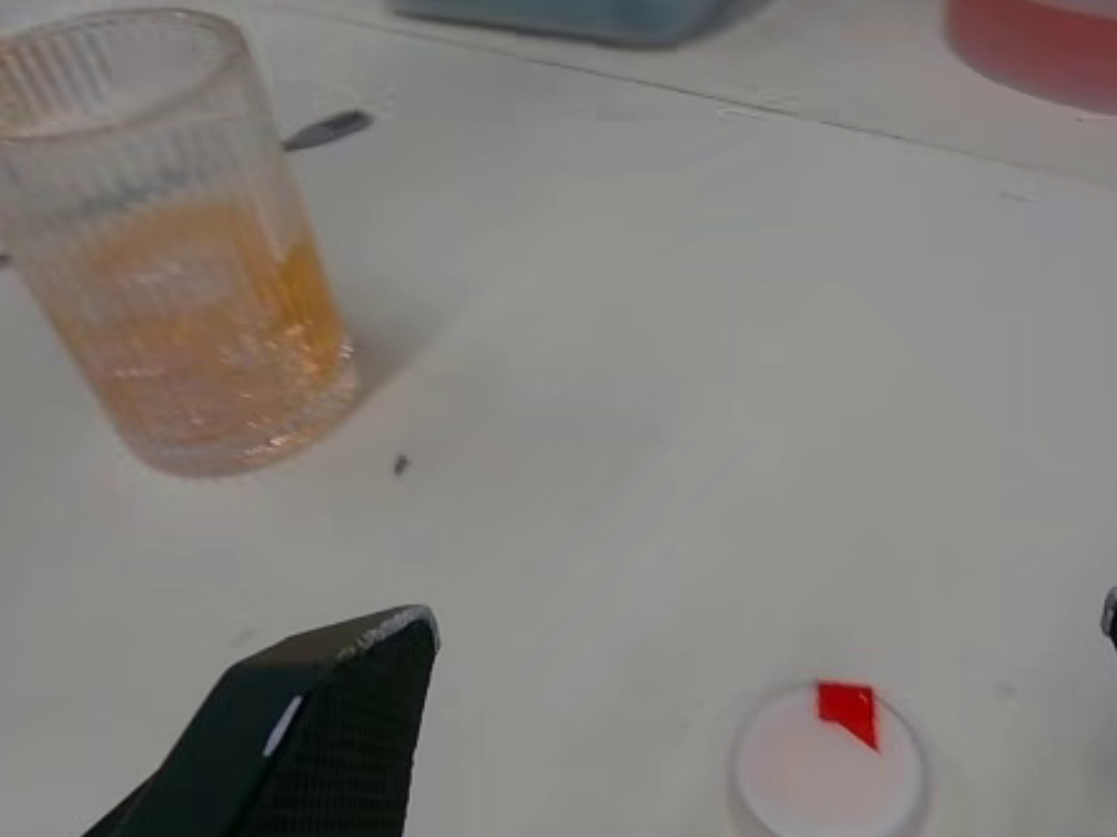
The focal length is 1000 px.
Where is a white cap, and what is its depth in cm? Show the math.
Pixel: (827, 775)
Edge pixels: (729, 780), (928, 780)
Size in pixels = 928 − 729 = 199 px
True size ≈ 3.7 cm
Distance from the camera = focal length × true size / size in pixels = 1000 × 3.7 / 199 = 18.6 cm
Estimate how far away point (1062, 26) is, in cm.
36.2
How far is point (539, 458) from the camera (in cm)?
26.0
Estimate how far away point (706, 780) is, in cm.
19.6
